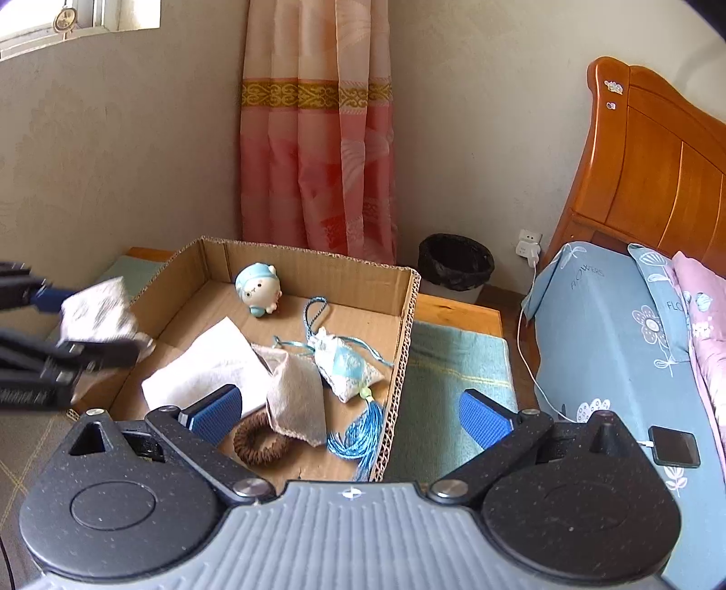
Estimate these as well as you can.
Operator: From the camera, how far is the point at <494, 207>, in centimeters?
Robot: 104.0cm
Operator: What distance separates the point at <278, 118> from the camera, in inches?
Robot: 24.9in
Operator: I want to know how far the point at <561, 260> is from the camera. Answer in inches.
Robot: 33.7in
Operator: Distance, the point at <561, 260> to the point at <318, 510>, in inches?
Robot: 40.8in
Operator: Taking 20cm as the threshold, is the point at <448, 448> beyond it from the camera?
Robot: yes
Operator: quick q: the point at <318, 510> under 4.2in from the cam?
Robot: yes
